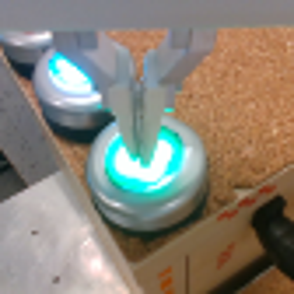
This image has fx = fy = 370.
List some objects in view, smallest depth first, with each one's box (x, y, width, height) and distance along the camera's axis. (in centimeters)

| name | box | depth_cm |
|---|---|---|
| silver round push light | [88, 116, 118, 115] | 18.6 |
| silver round push light | [32, 49, 76, 81] | 22.6 |
| silver round push light | [0, 32, 52, 34] | 26.7 |
| black plastic knob | [252, 196, 42, 84] | 26.8 |
| gray metal plate | [0, 172, 130, 122] | 66.7 |
| gray metal plate | [0, 60, 56, 126] | 133.6 |

